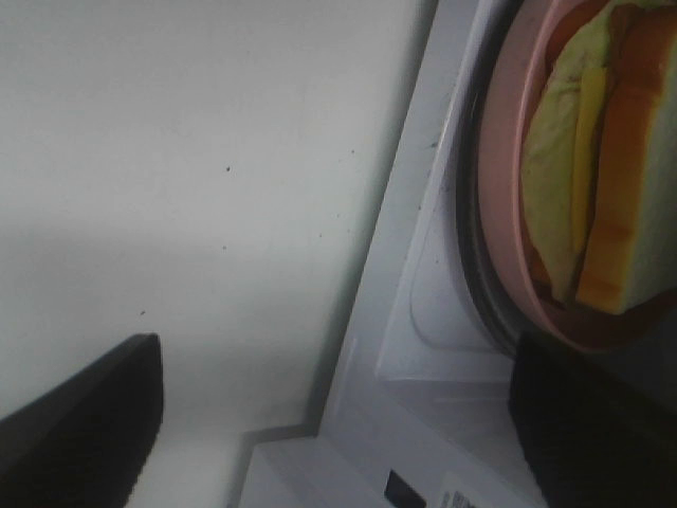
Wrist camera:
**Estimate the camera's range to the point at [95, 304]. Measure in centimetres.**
21.3 cm.

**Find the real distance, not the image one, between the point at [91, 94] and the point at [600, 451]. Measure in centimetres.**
19.5 cm.

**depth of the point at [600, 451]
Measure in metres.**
0.087 m.

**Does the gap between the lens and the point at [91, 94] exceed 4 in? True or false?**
True.

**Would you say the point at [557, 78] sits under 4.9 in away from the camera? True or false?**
False.

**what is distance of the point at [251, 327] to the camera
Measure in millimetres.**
253 mm.

